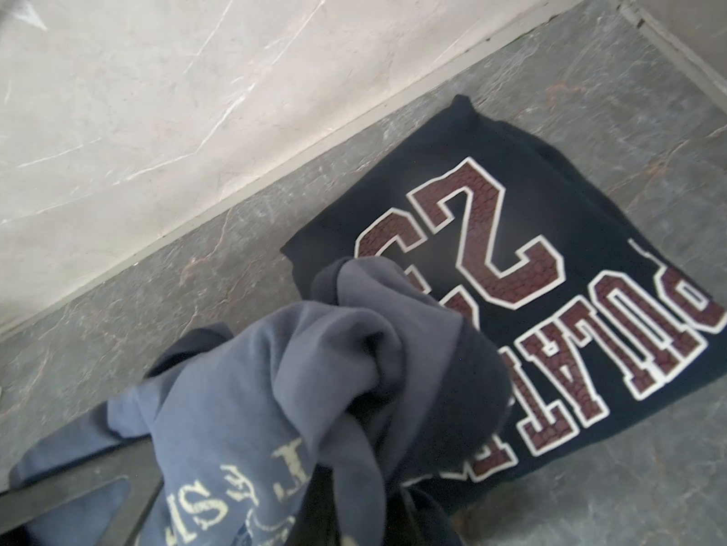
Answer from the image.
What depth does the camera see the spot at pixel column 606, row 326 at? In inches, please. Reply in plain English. Looking through the camera, the spot at pixel column 606, row 326 is about 7 inches away.
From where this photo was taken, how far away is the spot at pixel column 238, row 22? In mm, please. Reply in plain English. The camera is separated from the spot at pixel column 238, row 22 by 236 millimetres.
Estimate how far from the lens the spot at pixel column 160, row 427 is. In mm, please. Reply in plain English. From where the picture was taken, the spot at pixel column 160, row 427 is about 117 millimetres away.
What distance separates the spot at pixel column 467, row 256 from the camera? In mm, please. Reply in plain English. The camera is separated from the spot at pixel column 467, row 256 by 212 millimetres.
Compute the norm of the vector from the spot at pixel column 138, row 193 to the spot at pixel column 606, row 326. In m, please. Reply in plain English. The estimated distance from the spot at pixel column 606, row 326 to the spot at pixel column 138, row 193 is 0.45 metres.
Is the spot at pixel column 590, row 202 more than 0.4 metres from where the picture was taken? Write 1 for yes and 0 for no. 0
